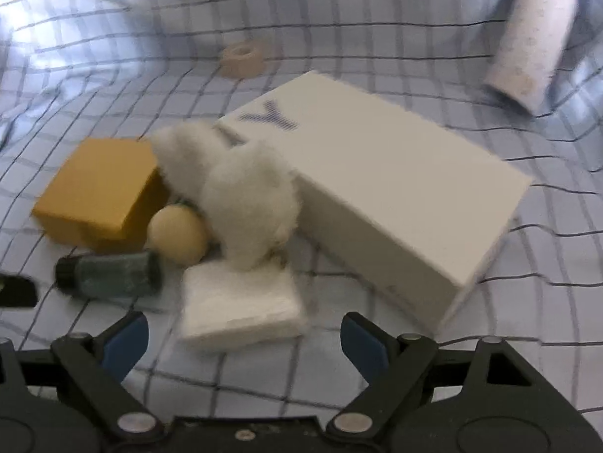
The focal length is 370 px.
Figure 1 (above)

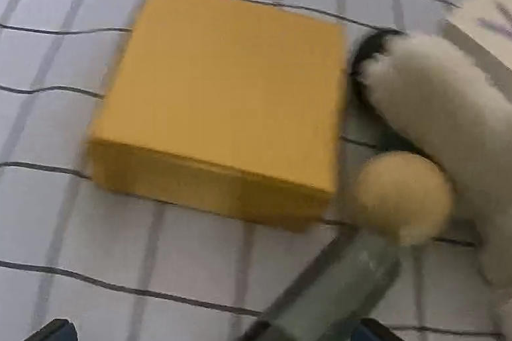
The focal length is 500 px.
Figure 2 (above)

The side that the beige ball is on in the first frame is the left.
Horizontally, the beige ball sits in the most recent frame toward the right.
